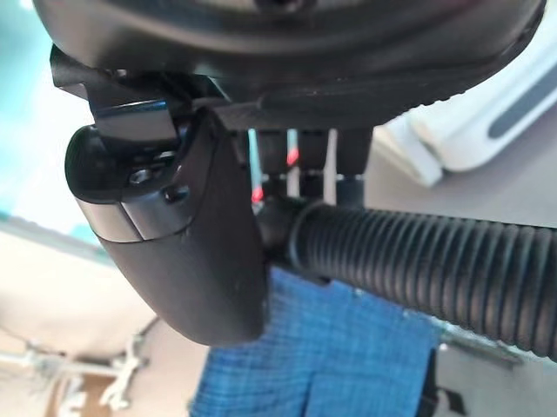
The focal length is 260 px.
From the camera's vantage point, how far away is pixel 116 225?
0.057 metres

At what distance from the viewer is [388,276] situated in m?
0.074

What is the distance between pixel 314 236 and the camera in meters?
0.088

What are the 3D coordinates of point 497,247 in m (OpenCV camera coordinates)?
(0.051, 0.007, 0.061)

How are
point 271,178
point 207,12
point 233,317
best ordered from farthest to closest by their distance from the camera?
point 271,178 → point 233,317 → point 207,12

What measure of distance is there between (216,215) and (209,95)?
0.029m

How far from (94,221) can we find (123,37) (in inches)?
1.50

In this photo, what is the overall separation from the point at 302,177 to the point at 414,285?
7.8cm

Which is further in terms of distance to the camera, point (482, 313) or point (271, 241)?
point (271, 241)

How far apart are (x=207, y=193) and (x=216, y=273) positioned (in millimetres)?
23

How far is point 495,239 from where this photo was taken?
0.204ft

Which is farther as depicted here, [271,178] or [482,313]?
[271,178]

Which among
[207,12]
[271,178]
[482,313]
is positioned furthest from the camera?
[271,178]

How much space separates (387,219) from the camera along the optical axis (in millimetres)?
79

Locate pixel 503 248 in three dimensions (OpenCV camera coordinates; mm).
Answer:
(52, 8, 60)

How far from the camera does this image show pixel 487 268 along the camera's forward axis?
0.061 m

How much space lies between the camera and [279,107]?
6.3 centimetres

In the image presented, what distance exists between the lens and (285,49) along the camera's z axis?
43 millimetres

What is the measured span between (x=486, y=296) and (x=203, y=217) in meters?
0.068

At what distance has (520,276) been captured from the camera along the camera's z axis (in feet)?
0.187

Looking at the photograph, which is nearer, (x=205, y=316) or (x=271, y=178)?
(x=205, y=316)

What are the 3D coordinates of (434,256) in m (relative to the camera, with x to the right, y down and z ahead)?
(0.040, 0.010, 0.067)

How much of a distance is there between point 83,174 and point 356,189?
116 mm
